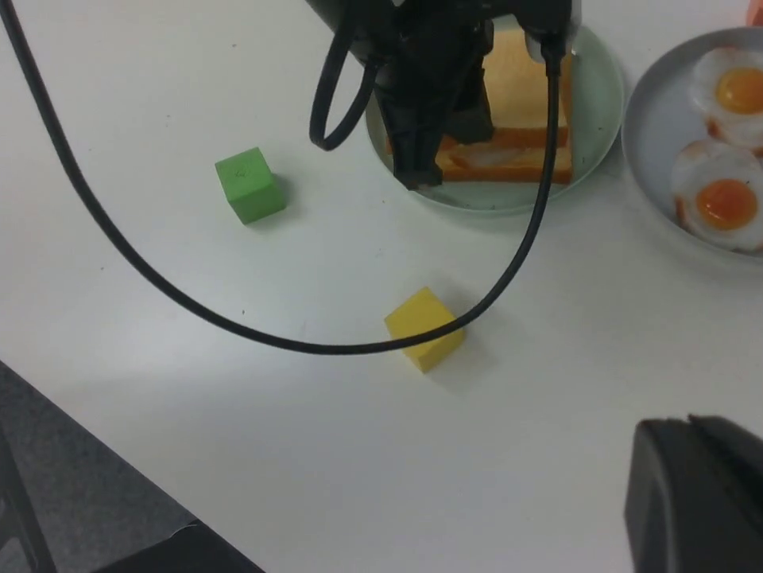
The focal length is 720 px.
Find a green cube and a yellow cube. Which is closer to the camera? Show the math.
Green cube: at (255, 197), depth ≈ 51.5 cm
Yellow cube: at (421, 315), depth ≈ 45.6 cm
Comparison: 45.6 < 51.5
Answer: yellow cube
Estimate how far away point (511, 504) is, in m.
0.440
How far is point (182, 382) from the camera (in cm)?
49.9
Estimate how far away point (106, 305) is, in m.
0.532
